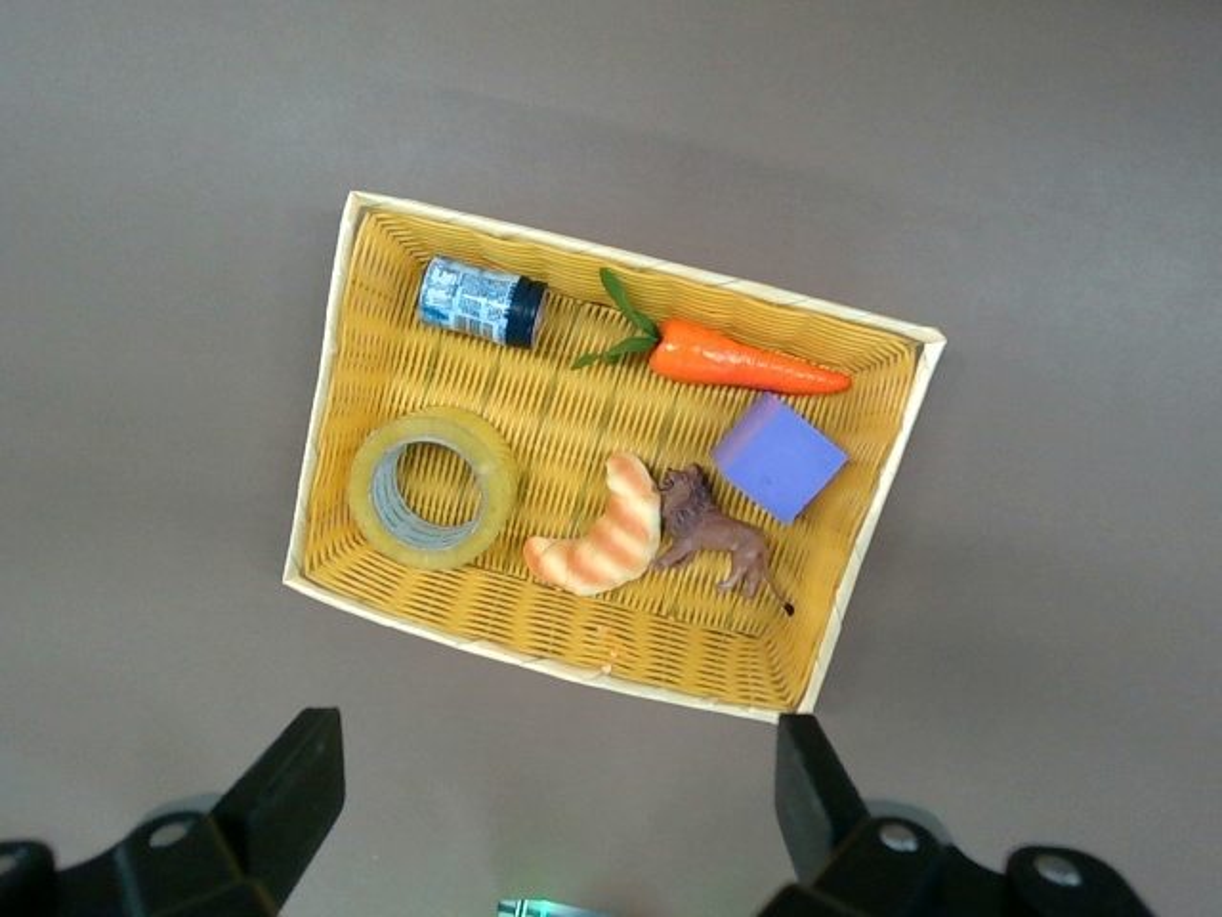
In a coordinate system for this image where y increases upward, would the tape get a higher y value than the carrot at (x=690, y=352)?
No.
If the camera panned right, would the tape's distance from the centre of the view grow?
Yes.
If a detector's box for the tape landed squarely on the carrot, is the box displaced to the right or left of where it belongs?
Right.
